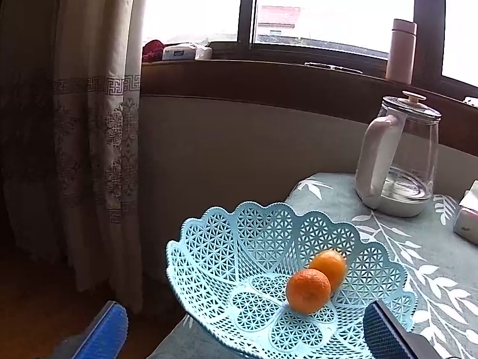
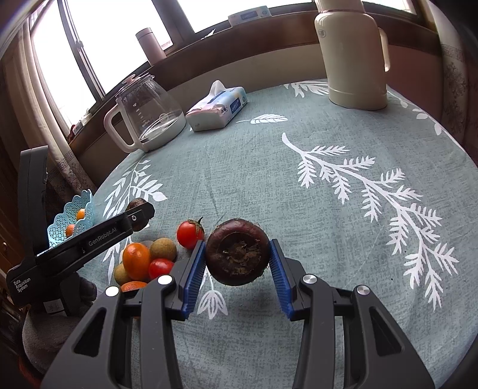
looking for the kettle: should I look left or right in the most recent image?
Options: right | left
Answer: left
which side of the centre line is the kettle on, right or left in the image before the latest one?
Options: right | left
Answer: right
